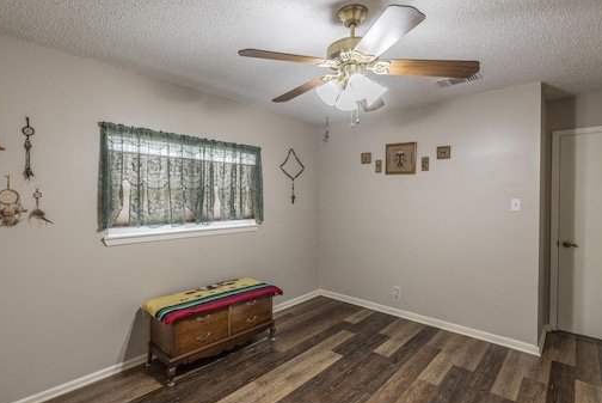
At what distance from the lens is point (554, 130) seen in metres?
3.25

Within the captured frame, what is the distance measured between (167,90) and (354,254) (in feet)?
9.24

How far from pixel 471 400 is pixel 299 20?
268cm

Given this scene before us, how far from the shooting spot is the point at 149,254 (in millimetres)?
2671

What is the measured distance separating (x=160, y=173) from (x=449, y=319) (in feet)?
10.5

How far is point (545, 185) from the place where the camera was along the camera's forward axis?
3.17m

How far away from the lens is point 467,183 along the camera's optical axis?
3.22m

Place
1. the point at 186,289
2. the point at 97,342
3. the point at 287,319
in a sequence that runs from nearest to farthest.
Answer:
1. the point at 97,342
2. the point at 186,289
3. the point at 287,319

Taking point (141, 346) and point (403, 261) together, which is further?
point (403, 261)

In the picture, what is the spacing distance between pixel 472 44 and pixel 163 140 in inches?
96.5

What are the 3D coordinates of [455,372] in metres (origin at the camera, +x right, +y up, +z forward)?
(1.22, -1.35, 2.56)

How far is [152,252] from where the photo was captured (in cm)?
269

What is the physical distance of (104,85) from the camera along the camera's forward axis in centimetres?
239

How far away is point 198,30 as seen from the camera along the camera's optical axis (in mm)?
1913

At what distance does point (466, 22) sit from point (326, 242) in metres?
3.06

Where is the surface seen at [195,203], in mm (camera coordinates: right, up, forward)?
(-1008, -21, 2999)

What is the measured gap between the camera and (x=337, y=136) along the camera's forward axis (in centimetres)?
423

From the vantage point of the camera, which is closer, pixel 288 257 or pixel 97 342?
pixel 97 342

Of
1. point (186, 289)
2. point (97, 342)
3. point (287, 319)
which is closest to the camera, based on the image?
point (97, 342)

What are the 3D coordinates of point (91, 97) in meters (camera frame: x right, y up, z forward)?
(-1.57, 0.78, 2.33)

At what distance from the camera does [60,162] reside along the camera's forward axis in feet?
7.22

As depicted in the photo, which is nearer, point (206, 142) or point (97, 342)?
point (97, 342)

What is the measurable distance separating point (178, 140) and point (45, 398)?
2100mm
